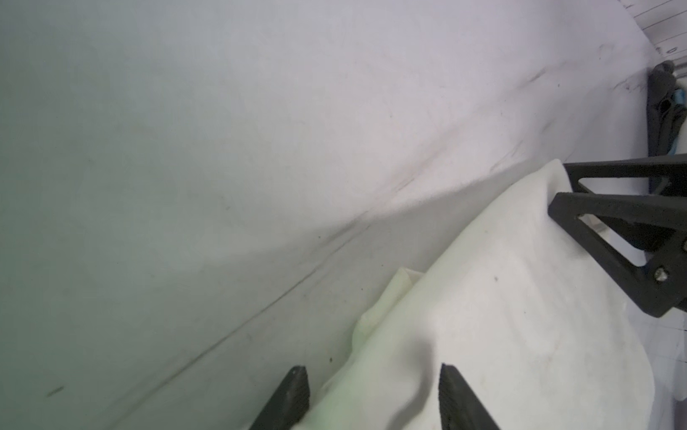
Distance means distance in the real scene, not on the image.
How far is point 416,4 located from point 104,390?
17.6cm

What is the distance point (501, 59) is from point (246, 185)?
17.1 cm

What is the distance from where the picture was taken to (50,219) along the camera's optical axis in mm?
74

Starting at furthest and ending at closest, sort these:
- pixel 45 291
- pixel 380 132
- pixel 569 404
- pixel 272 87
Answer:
1. pixel 569 404
2. pixel 380 132
3. pixel 272 87
4. pixel 45 291

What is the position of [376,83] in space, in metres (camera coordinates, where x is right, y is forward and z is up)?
(0.015, 0.121, 0.052)

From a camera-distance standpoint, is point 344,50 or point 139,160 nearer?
point 139,160

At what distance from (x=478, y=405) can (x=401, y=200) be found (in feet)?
0.254

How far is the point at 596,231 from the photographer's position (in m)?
0.154

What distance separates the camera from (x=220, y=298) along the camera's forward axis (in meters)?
0.093

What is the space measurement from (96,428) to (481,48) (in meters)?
0.218

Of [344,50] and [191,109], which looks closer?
[191,109]

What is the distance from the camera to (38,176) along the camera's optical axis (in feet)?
0.240

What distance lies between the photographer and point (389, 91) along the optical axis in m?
0.124

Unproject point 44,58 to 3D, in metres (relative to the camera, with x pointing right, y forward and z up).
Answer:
(-0.070, 0.074, 0.035)

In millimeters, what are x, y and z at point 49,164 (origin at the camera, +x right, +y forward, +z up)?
(-70, 74, 11)

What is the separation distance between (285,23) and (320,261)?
8.0cm

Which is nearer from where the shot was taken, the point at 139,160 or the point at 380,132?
the point at 139,160

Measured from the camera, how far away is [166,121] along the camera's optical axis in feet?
0.280

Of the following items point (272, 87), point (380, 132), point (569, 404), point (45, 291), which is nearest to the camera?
point (45, 291)

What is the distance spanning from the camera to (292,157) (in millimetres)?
103

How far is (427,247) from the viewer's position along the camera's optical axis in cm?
13.3

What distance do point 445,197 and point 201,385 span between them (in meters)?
0.121

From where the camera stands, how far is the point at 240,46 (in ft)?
0.310
